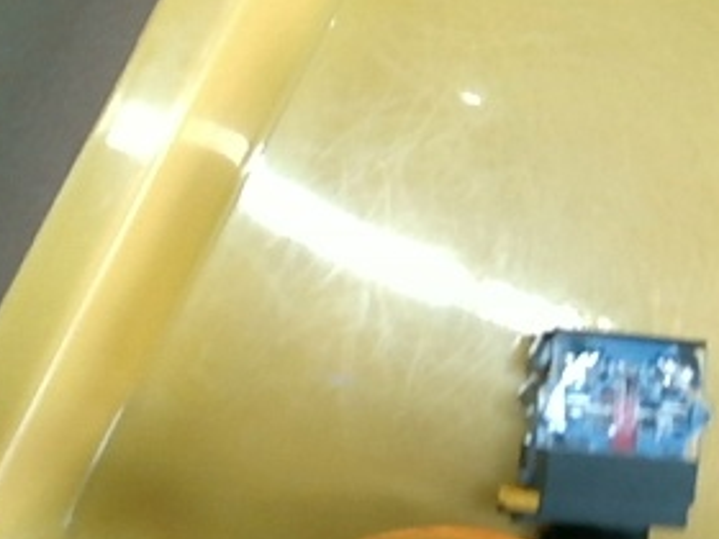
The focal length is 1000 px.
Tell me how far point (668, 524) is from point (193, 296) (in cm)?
11.3

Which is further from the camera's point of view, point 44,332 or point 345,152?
point 345,152

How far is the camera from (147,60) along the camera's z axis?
0.662 ft

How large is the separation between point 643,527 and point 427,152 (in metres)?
0.095

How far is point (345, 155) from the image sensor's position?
0.746ft

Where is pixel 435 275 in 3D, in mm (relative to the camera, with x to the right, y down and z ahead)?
(18, 2, 226)

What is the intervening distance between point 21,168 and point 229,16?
2.38 inches

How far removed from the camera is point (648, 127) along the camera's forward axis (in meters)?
0.228

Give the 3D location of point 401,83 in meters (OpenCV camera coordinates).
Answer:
(0.010, -0.041, 0.228)

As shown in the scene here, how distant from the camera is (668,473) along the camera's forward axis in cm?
19.5

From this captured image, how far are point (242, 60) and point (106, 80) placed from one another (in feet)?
0.122

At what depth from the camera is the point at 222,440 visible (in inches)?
8.76

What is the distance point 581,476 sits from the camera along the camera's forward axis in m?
0.196

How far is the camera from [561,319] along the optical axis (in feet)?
0.738

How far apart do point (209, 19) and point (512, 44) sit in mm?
69

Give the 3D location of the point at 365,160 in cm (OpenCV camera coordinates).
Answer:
(0.2, -2.4, 22.7)

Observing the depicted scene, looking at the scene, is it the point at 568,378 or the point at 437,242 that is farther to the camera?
the point at 437,242

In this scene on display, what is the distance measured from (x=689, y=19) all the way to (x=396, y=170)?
0.254ft

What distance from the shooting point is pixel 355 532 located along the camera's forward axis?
221 millimetres

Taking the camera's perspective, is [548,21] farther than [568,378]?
Yes

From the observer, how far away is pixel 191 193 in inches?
8.40
